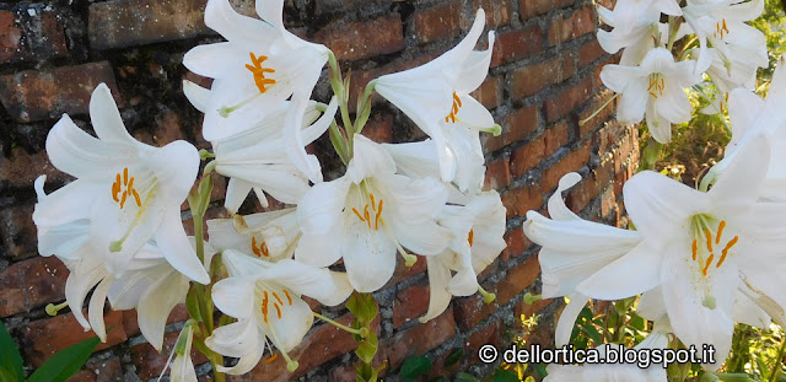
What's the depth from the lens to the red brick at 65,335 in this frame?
176 centimetres
